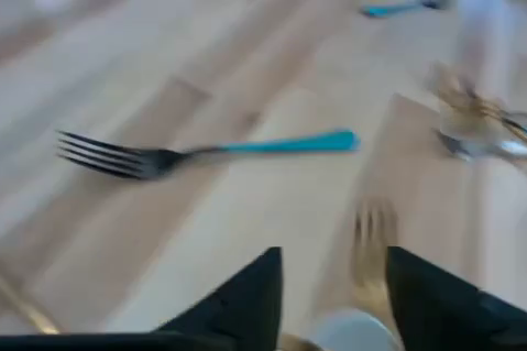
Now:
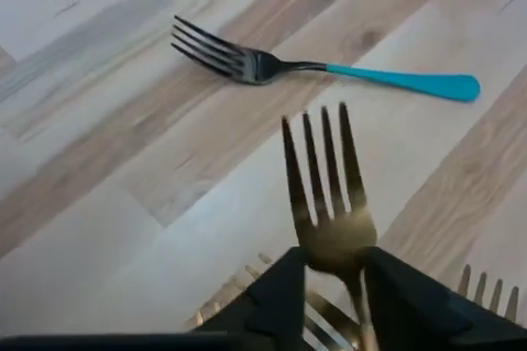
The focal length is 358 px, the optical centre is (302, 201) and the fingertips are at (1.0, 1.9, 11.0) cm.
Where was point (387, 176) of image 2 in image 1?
[303, 229]
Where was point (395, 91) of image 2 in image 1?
[287, 157]
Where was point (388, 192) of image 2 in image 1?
[307, 245]
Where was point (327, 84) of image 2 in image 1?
[226, 164]
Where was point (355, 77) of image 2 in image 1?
[250, 151]
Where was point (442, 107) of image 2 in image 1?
[331, 160]
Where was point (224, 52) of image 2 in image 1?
[120, 156]
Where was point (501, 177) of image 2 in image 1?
[398, 201]
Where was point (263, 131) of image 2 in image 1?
[179, 217]
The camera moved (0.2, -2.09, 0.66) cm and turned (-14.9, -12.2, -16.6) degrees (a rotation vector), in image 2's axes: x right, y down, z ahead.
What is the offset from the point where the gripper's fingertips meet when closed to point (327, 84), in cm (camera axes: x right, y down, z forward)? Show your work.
In image 1: (226, 164)
Lens distortion: small
Corrected for the turn = (226, 164) rotated by (14.9, 12.2, 16.6) degrees = (329, 57)
Disparity in y = 57 - 84 = -27 px
Pixels from centre = 57 - 201 = -144 px
Depth = (focal length * move down - pixels from centre * move ahead) / disparity = (358 * (-2.09) - (-144) * 0.66) / (-27) = (-748.22 - (-95.04)) / (-27) = -653.18 / (-27) = 24.2 cm
Right of the camera = (x - centre x) * depth / focal length = (327 - 302) * 24.2 / 358 = 1.7 cm
Down from the camera = (y - centre y) * depth / focal length = (84 - 201) * 24.2 / 358 = -7.9 cm
Offset = (right, down, depth) - fingertips = (1.7, -7.9, 24.2) - (1.0, 1.9, 11.0) = (0.7, -9.8, 13.2) cm
Would the fingertips close on that exact spot? no
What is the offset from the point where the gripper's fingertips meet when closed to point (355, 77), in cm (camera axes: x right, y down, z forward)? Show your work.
In image 1: (250, 151)
Lens distortion: small
Corrected for the turn = (250, 151) rotated by (14.9, 12.2, 16.6) degrees = (357, 49)
Disparity in y = 49 - 77 = -28 px
Pixels from centre = 49 - 201 = -152 px
Depth = (focal length * move down - pixels from centre * move ahead) / disparity = (358 * (-2.09) - (-152) * 0.66) / (-28) = (-748.22 - (-100.32)) / (-28) = -647.9 / (-28) = 23.1 cm
Right of the camera = (x - centre x) * depth / focal length = (355 - 302) * 23.1 / 358 = 3.4 cm
Down from the camera = (y - centre y) * depth / focal length = (77 - 201) * 23.1 / 358 = -8.0 cm
Offset = (right, down, depth) - fingertips = (3.4, -8.0, 23.1) - (1.0, 1.9, 11.0) = (2.4, -9.9, 12.1) cm
Would the fingertips close on that exact spot? no
